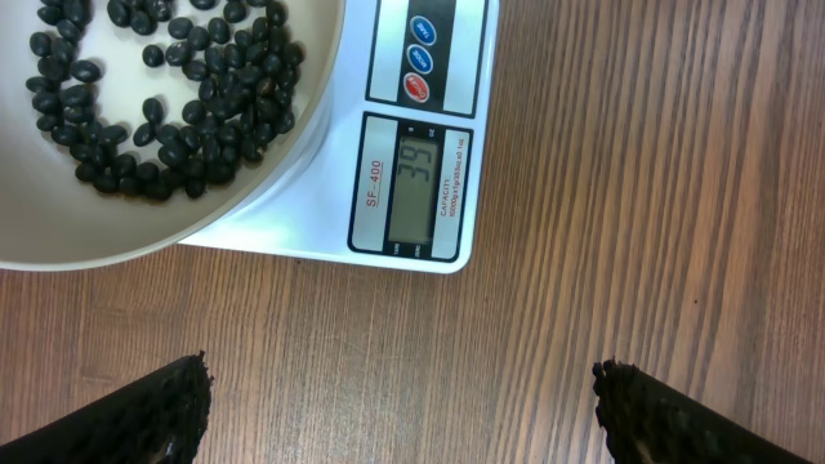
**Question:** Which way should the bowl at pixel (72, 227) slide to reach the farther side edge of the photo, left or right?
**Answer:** right

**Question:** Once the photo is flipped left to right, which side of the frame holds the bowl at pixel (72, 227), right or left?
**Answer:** right

